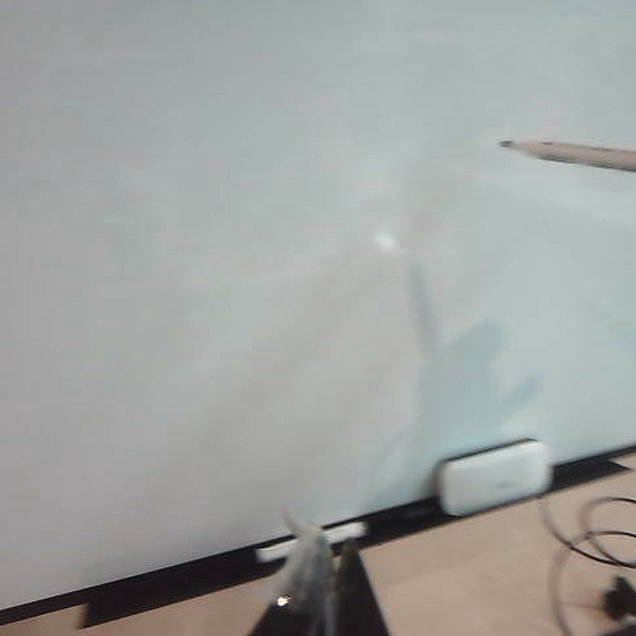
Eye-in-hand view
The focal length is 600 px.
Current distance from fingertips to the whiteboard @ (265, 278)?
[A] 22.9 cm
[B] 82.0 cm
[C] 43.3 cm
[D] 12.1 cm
C
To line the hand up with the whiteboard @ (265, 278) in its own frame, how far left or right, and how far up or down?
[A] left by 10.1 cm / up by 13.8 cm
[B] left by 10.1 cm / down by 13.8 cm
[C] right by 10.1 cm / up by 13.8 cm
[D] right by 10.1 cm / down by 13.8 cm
B
